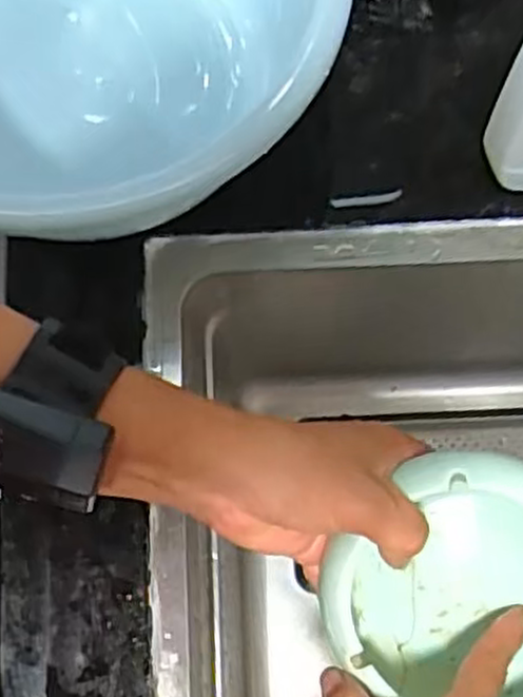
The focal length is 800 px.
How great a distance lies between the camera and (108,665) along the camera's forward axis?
40.2cm

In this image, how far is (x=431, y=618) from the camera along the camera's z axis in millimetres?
377

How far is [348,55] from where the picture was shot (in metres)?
0.511

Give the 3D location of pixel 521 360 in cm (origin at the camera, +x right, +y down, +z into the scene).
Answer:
(20.3, 1.3, 63.4)

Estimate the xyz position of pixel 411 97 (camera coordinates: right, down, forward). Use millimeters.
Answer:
(91, -147, 516)

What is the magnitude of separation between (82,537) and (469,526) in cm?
20.3

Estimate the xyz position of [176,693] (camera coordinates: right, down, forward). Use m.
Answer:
(-0.045, 0.182, 0.400)

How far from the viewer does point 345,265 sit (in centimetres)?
48.0

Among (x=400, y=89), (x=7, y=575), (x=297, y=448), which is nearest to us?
(x=297, y=448)

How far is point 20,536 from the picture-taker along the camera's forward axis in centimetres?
42.0

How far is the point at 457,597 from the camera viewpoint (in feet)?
1.228

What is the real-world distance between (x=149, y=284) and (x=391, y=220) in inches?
5.76

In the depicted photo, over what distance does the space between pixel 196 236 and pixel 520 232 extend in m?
0.189

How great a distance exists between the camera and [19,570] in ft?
1.356

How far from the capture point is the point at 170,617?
1.353ft

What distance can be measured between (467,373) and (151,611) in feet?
1.133

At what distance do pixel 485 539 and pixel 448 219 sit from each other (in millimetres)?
199

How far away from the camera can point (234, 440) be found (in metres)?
0.330

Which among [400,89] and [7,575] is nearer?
[7,575]

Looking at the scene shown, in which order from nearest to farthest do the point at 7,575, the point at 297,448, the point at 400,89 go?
the point at 297,448 → the point at 7,575 → the point at 400,89

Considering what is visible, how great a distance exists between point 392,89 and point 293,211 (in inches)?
3.89
